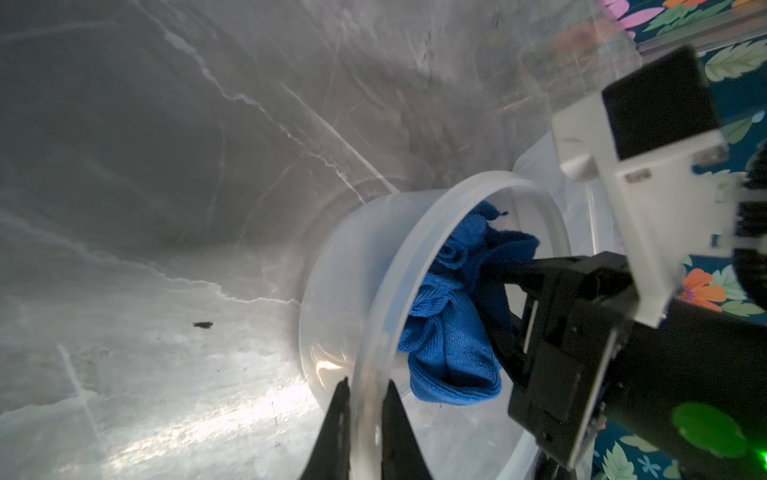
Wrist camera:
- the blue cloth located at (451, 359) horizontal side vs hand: right
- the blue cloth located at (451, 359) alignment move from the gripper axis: right by 0.04 meters / down by 0.02 meters
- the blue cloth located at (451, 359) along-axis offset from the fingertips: 0.03 meters
